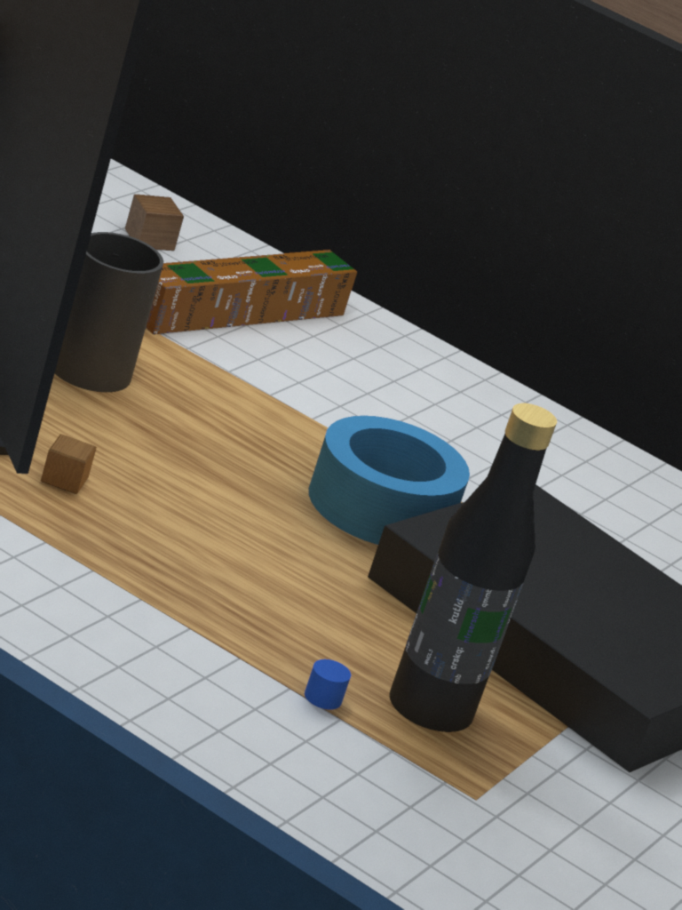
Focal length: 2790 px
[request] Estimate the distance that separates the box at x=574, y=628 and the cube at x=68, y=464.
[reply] about 0.38 m
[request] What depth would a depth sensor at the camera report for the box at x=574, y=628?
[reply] about 1.95 m
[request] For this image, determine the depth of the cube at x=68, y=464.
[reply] about 2.00 m
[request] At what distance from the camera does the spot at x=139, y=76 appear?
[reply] about 2.70 m
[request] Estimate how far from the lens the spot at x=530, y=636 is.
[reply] about 1.93 m
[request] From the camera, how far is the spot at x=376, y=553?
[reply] about 2.01 m
